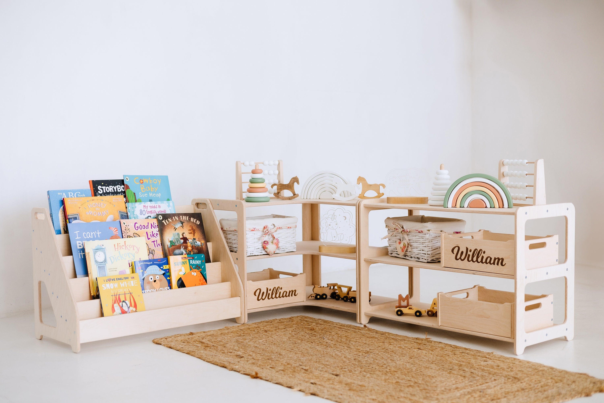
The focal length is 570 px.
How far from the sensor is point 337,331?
327cm

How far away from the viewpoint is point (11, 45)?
3.77 meters

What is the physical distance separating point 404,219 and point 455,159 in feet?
11.2

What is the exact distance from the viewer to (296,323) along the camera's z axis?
344 centimetres

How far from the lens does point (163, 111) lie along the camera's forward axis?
443 cm

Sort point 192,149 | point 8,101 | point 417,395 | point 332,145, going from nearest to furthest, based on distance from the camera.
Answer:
point 417,395
point 8,101
point 192,149
point 332,145

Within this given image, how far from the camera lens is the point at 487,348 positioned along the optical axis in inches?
114

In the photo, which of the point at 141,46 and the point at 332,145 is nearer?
the point at 141,46

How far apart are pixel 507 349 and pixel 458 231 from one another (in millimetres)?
726

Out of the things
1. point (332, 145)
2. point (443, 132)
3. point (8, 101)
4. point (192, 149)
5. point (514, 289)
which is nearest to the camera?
point (514, 289)

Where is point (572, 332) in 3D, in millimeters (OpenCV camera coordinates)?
(1427, 691, 3000)

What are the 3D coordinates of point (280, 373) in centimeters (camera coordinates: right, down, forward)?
(-9, 76, 253)

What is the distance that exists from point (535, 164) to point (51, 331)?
272 cm

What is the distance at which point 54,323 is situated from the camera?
355cm

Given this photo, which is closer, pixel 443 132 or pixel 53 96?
pixel 53 96

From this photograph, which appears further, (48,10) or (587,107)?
(587,107)

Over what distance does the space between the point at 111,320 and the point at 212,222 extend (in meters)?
0.92

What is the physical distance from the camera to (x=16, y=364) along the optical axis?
2.77m

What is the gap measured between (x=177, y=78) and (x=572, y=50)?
13.1ft

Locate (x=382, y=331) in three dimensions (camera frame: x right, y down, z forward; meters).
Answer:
(0.46, 0.74, 3.27)

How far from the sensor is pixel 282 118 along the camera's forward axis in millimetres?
5133

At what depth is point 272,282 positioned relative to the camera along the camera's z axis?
3619 mm

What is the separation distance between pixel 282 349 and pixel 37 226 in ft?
4.96
